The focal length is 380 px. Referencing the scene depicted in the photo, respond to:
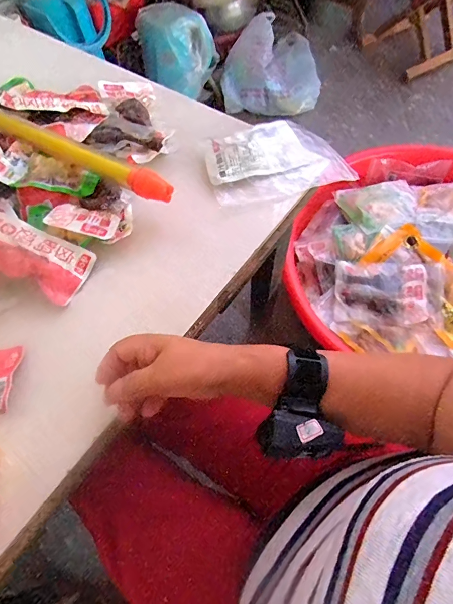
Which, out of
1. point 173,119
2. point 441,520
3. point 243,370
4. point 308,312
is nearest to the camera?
point 441,520

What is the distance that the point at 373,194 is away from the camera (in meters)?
0.835

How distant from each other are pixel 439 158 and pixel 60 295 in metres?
0.862

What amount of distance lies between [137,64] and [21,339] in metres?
1.035

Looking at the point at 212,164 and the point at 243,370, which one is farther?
the point at 212,164

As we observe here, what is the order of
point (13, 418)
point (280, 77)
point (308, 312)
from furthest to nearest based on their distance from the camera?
point (280, 77)
point (308, 312)
point (13, 418)

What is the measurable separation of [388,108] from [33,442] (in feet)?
4.341

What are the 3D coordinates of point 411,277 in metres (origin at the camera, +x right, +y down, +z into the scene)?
(0.352, -0.046, 0.715)

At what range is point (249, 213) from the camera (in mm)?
469

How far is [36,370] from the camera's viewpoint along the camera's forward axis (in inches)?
15.08

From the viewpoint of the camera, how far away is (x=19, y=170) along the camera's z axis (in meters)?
0.457

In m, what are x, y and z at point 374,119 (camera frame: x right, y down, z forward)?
(0.476, -0.585, 1.204)

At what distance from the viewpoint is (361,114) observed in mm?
1220

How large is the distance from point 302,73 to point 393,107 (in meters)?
0.310

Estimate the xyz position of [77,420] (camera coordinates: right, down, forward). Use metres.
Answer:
(-0.144, 0.114, 0.361)

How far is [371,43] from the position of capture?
53.15 inches

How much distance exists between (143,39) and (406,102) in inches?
32.42

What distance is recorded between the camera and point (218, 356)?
311 millimetres

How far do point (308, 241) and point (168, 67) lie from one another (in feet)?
2.203

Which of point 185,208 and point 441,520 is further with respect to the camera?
point 185,208

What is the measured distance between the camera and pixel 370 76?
3.966 feet

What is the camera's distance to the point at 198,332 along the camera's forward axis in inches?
16.46

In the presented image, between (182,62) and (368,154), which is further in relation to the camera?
(182,62)
